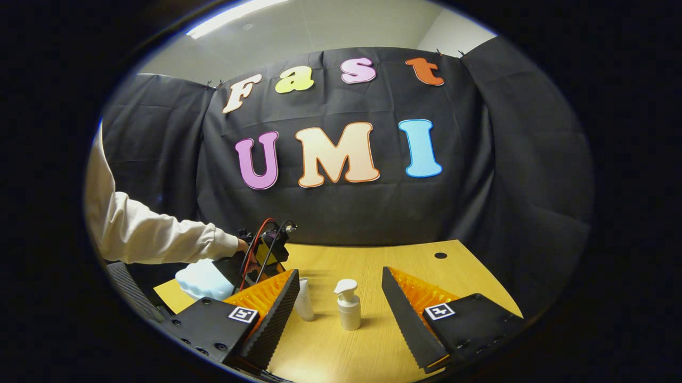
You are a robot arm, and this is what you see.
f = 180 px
Locate the white pump bottle and estimate the distance from the camera (cm). <348, 306>, 26.1 cm
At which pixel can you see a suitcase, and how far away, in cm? no suitcase in view
how far is it point <274, 75> to point <206, 207>
In cm, please. Number only. 109.3
Point to a white tube, then give the depth in cm. <303, 300>, 30.2 cm
What's the camera depth reading for point <308, 174> in cm? Number only. 75.3
